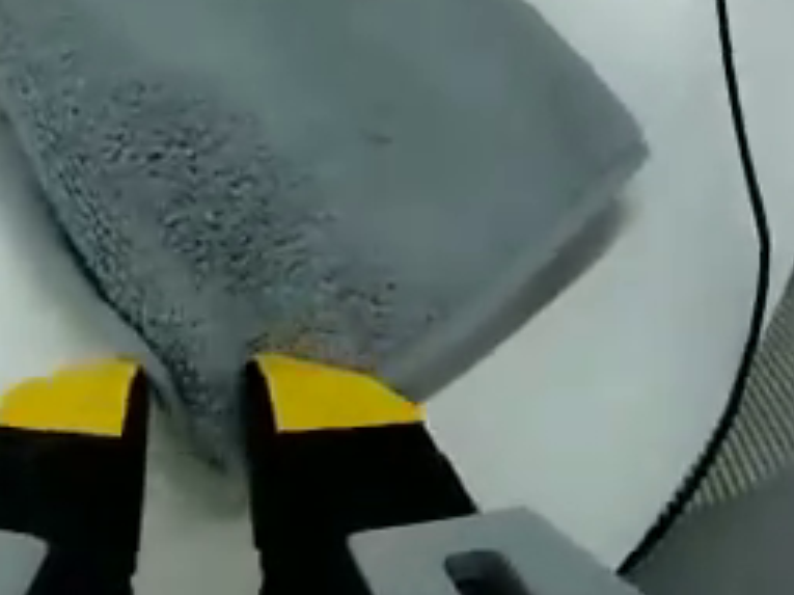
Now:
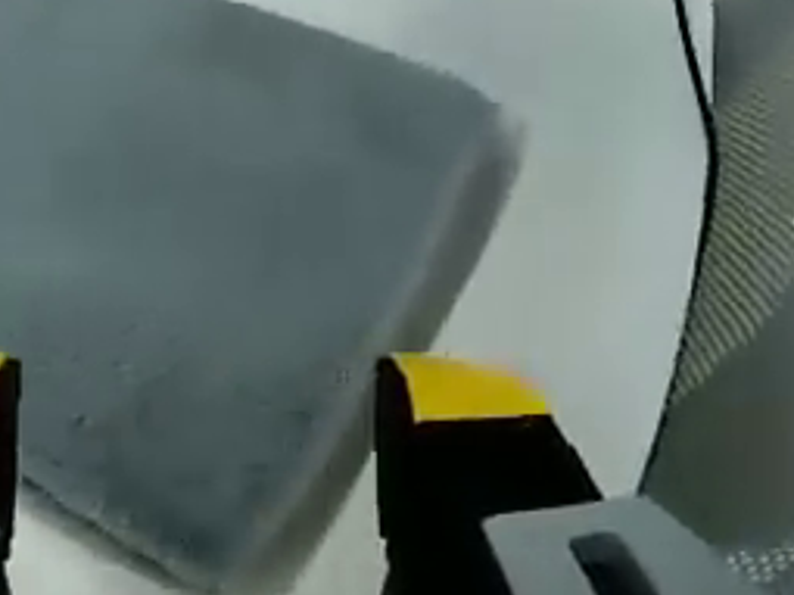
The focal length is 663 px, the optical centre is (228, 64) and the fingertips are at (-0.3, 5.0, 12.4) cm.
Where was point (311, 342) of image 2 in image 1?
[429, 263]
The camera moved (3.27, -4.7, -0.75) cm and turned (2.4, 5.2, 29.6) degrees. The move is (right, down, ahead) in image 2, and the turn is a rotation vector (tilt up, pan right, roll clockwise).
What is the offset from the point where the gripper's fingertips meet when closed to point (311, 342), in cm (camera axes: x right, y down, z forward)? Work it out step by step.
Same point in image 1: (429, 263)
Lens distortion: too large to triangulate
Depth ≈ 17.2 cm
Right of the camera ≈ 2.3 cm
Down from the camera ≈ 7.7 cm
From the fingertips = (right, down, depth) - fingertips = (2.3, 7.7, 17.2) - (-0.3, 5.0, 12.4) = (2.6, 2.7, 4.8) cm
Between the fingers? no
